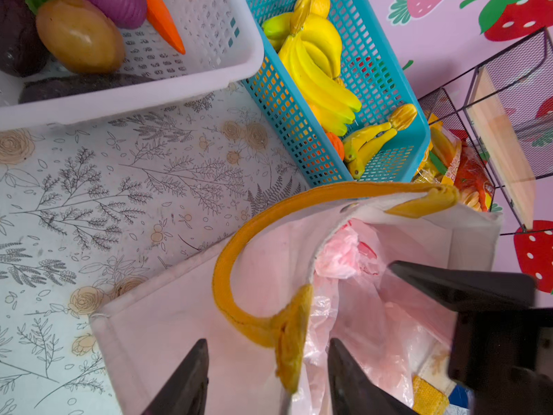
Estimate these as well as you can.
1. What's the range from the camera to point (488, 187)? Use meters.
0.498
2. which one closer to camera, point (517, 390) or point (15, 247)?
point (517, 390)
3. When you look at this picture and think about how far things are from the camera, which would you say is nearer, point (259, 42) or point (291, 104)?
point (259, 42)
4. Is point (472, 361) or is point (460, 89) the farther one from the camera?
point (460, 89)
